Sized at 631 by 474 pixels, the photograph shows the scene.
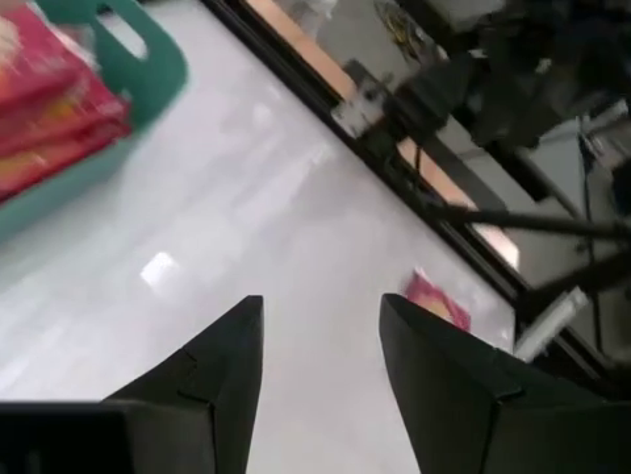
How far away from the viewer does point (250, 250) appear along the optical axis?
455 millimetres

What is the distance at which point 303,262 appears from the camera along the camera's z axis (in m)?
0.492

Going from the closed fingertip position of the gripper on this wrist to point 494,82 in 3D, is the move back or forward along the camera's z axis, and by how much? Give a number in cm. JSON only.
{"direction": "forward", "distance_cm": 20.1}

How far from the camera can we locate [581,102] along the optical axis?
27.8cm

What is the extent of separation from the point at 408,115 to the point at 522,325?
38.4 centimetres

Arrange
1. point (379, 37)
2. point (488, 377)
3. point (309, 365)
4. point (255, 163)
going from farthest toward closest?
point (379, 37) > point (255, 163) > point (309, 365) > point (488, 377)

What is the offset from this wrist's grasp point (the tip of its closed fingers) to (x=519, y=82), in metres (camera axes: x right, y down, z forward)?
(0.138, -0.126, 0.193)

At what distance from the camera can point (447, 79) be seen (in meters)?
0.588

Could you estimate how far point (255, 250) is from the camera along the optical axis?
460 mm

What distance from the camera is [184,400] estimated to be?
2.20 inches

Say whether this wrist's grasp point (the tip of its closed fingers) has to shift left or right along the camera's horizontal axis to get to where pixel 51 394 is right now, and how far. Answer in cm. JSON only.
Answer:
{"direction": "left", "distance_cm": 19.0}

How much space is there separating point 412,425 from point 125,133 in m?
0.334

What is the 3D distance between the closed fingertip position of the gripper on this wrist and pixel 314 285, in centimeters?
37.8

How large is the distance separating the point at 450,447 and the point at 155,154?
435 millimetres

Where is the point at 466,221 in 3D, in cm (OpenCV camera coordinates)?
(23.1, -2.3, 67.7)

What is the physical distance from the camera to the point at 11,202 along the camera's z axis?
0.263 meters

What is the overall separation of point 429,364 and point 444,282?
1.931ft

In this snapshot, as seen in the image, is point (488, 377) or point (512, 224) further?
point (512, 224)

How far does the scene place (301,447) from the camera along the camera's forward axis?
0.382m

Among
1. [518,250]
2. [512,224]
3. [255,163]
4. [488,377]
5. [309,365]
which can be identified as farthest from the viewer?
[518,250]

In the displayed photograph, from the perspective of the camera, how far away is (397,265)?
59.4 cm

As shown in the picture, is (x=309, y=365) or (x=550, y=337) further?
(x=550, y=337)

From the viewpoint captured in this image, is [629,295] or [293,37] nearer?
[293,37]

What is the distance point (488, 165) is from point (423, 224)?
0.341 metres

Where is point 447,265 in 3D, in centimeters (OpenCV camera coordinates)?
(20.1, 4.3, 66.7)

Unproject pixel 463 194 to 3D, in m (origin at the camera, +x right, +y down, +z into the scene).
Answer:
(0.267, -0.078, 0.794)

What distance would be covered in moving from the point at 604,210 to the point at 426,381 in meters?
4.184
